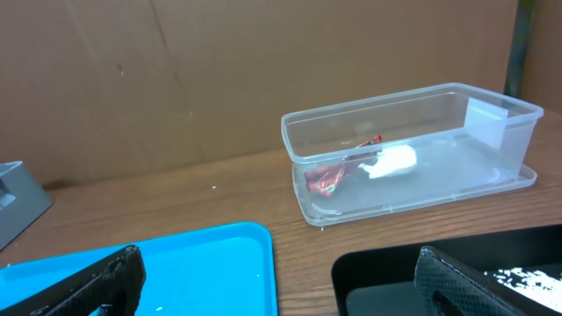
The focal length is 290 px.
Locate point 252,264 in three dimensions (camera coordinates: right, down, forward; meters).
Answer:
(-0.031, 0.129, 0.340)

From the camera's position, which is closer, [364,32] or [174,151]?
[364,32]

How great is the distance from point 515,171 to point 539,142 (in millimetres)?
142

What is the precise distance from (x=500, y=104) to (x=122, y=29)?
63.5 cm

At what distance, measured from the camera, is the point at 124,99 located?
22.71 inches

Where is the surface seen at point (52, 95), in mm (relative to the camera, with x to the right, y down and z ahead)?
(-455, -124, 566)

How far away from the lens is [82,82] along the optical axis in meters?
0.56

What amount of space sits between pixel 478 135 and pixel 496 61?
1.173 feet

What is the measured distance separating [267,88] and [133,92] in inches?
10.67

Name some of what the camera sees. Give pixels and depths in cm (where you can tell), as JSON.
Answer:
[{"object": "brown cardboard wall", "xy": [176, 80], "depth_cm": 56.5}, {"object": "clear tub", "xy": [413, 149]}]

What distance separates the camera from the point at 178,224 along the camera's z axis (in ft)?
1.47

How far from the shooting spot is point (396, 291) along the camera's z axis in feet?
0.89

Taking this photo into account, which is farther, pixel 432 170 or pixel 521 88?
pixel 521 88

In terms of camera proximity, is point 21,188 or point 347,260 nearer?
point 347,260

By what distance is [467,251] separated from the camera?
270mm

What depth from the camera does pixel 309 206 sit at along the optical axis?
38.3 cm

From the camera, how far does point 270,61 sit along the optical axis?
55.7cm

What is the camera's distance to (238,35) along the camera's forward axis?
0.53 m
